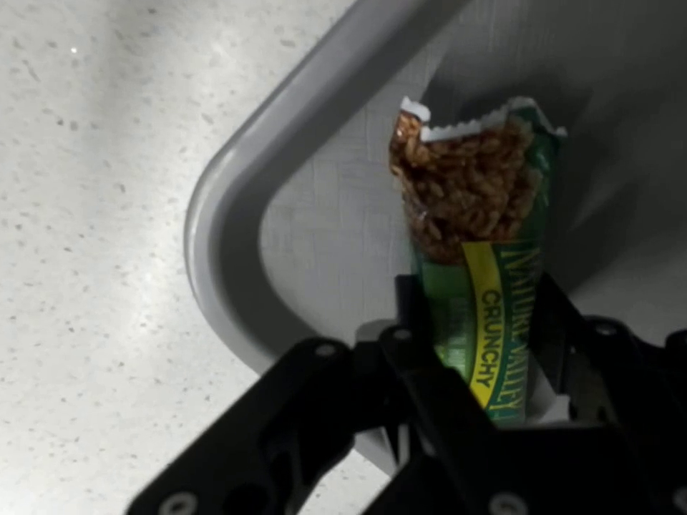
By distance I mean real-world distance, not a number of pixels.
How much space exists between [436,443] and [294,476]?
35mm

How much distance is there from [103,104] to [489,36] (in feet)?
0.391

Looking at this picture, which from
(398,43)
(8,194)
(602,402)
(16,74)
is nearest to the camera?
(602,402)

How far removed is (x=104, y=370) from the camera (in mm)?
229

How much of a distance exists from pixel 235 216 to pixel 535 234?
0.297 ft

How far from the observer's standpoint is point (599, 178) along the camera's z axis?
0.154m

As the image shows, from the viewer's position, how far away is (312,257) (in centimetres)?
18.3

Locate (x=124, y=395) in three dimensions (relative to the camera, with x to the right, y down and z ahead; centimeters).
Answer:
(-9.5, 6.0, 23.5)

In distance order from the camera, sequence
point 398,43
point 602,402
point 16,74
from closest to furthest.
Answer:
point 602,402 < point 398,43 < point 16,74

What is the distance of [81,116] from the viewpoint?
0.564 feet

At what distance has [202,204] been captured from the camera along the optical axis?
15.9 cm

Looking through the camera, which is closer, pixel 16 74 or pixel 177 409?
pixel 16 74

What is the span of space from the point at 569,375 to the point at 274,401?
71 mm

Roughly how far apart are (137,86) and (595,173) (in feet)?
0.466

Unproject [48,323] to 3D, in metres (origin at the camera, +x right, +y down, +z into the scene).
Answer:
(-0.119, 0.027, 0.219)

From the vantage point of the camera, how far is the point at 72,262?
0.202 meters

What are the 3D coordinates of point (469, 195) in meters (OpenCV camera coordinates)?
(0.033, -0.016, 0.135)

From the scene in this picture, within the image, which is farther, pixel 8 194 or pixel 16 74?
pixel 8 194

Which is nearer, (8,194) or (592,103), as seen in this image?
(592,103)

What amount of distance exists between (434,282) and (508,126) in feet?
0.153

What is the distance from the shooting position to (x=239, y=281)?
0.593ft

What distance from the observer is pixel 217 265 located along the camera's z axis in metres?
0.172

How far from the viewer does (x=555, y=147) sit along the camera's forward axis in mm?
137
